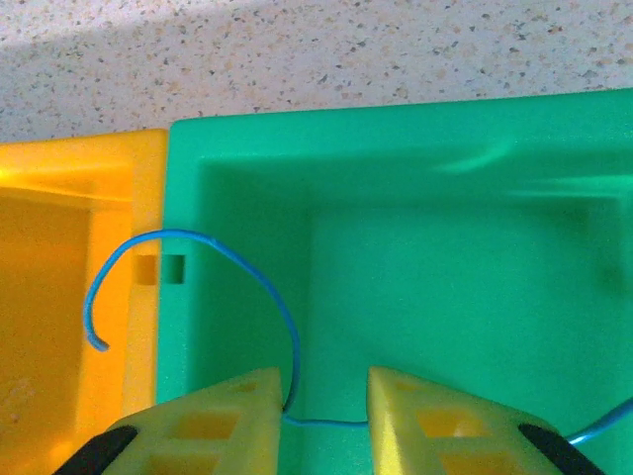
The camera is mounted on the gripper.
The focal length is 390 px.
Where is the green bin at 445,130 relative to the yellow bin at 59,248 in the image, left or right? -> Right
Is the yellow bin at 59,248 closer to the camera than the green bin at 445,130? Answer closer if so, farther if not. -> Farther
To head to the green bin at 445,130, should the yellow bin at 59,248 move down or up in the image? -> Up
